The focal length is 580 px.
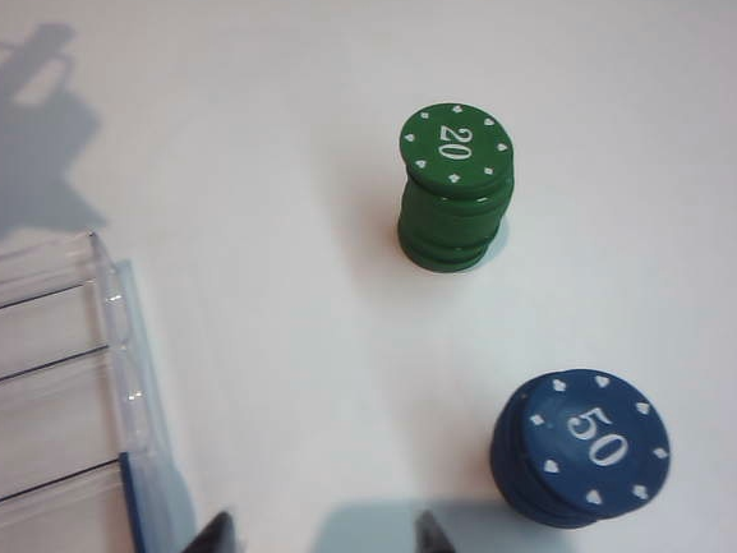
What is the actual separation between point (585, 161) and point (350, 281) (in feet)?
0.407

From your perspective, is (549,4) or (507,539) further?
(549,4)

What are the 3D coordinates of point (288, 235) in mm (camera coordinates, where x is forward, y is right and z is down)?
(241, -33, -17)

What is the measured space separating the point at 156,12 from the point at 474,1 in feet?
0.557

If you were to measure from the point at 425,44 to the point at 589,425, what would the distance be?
0.728ft

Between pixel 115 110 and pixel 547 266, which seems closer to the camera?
pixel 547 266

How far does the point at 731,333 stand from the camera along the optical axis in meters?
0.222

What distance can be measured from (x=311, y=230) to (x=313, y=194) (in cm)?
1.9

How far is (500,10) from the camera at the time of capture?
1.043ft

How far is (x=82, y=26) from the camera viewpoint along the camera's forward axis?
0.994 feet

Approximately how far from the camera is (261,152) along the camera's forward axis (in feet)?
0.864

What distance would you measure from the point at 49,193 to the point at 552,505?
228 millimetres

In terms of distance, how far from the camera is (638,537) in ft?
0.606

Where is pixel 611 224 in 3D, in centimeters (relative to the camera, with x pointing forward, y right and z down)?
(24.8, 10.4, -2.2)

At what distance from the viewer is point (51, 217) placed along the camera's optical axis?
9.55 inches

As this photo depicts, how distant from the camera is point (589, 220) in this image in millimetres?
248

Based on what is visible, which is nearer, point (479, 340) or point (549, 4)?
point (479, 340)

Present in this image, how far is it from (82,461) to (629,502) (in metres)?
0.167

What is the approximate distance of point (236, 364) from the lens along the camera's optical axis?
21.2 cm

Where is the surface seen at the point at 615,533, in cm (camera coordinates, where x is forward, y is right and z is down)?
(18.5, 7.9, 8.3)

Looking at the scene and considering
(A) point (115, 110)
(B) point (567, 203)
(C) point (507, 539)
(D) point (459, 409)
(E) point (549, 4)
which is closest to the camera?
(C) point (507, 539)

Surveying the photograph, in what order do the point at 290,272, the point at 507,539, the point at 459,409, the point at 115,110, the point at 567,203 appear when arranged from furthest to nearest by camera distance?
the point at 115,110
the point at 567,203
the point at 290,272
the point at 459,409
the point at 507,539

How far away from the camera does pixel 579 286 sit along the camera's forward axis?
0.232m
